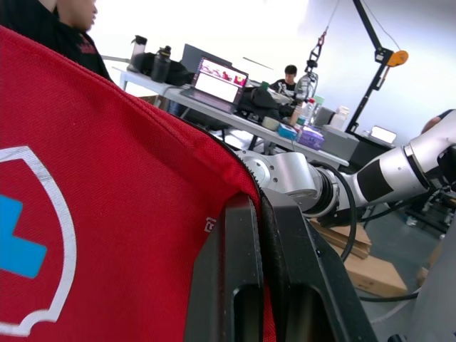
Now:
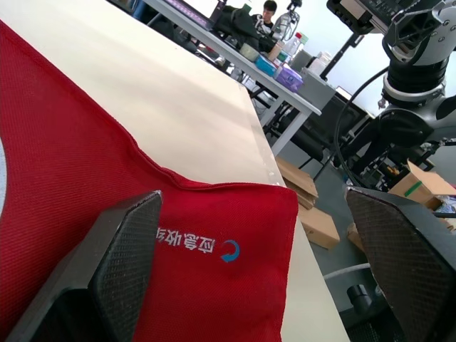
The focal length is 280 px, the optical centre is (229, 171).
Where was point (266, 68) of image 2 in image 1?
[287, 134]
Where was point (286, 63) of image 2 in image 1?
[305, 126]
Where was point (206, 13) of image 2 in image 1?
[230, 99]
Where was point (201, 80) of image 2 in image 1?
hidden
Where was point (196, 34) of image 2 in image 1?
[222, 118]
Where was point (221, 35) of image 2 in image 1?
[244, 114]
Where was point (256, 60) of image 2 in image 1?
[278, 129]
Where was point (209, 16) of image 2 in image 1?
[232, 101]
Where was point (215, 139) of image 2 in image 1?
hidden
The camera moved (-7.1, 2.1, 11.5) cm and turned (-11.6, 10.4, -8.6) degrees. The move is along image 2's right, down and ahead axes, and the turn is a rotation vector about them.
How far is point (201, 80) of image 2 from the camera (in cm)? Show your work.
Match in image 1: hidden, so can't triangulate
Depth ~ 45.3 cm
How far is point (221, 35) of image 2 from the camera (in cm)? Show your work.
Match in image 1: (244, 114)
Lens distortion: small
With the camera's turn undone = (244, 114) rotated by (11.6, -10.4, 8.6) degrees = (206, 50)
Parallax in x = 206 - 221 = -15 px
Pixels from centre = 206 - 229 = -23 px
Depth = (focal length * move right - pixels from centre * move ahead) / parallax = (280 * (-7.1) - (-23) * 11.5) / (-15) = (-1988 - (-264.5)) / (-15) = -1723.5 / (-15) = 114.9 cm
